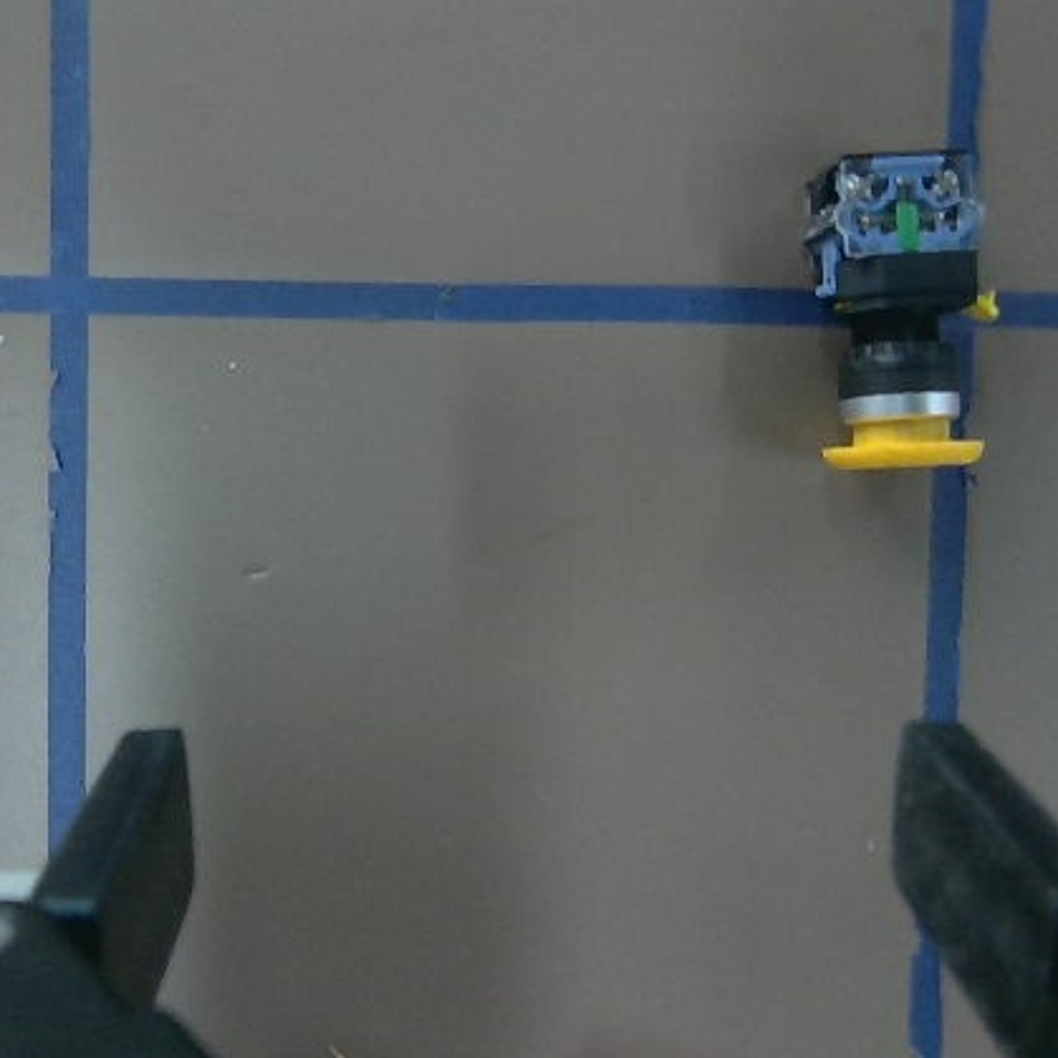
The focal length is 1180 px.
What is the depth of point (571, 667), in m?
0.30
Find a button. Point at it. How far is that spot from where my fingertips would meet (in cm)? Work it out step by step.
Where the fingertips would meet: pixel (540, 760), depth ≈ 15.9 cm
Button: pixel (905, 329), depth ≈ 28.2 cm
Forward = object depth - fingertip depth = 28.2 - 15.9 = 12.3 cm
Right of the fingertips ≈ 9.6 cm
Down from the fingertips ≈ -7.3 cm
Total distance = √(forward² + right² + down²) = √(12.3² + 9.6² + (-7.3)²) = 17.2 cm
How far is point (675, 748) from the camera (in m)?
0.30
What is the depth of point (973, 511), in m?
0.31
